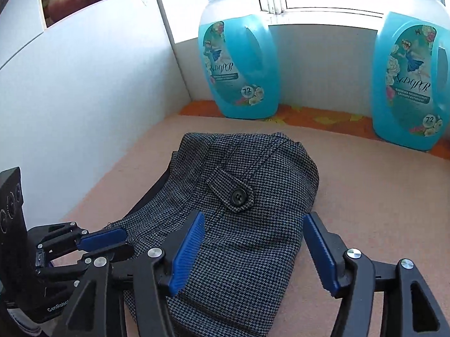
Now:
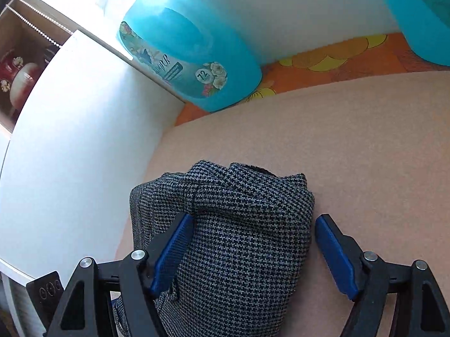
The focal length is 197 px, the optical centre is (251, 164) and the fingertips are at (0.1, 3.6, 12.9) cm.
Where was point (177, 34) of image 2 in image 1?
[248, 55]
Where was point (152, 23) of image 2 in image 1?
[239, 37]
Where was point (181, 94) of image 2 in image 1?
[212, 93]
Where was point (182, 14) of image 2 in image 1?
[260, 44]
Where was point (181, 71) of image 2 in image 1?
[234, 79]
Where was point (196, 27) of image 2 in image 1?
[262, 58]
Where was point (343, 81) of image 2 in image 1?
[334, 132]
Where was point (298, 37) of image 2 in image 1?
[312, 97]
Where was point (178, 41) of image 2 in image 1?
[246, 60]
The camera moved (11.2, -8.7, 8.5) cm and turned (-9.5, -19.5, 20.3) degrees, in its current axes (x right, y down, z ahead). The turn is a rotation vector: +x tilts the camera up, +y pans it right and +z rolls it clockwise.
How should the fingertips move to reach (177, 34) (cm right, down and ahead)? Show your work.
Same point in image 1: (248, 55)
Lens distortion: too large to triangulate
Depth by eye ≈ 19.4 cm
Right of the camera ≈ -9.4 cm
Down from the camera ≈ -16.4 cm
From the fingertips = (right, down, depth) - fingertips = (-9.4, -16.4, 19.4) - (0.1, 3.6, 12.9) = (-9.5, -20.0, 6.5) cm
Between the fingers? no
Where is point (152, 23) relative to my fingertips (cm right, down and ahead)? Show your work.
Same point in image 1: (239, 37)
Lens distortion: too large to triangulate
Depth by eye ≈ 17.6 cm
Right of the camera ≈ -12.6 cm
Down from the camera ≈ -17.9 cm
From the fingertips = (right, down, depth) - fingertips = (-12.6, -17.9, 17.6) - (0.1, 3.6, 12.9) = (-12.7, -21.5, 4.7) cm
Between the fingers? no
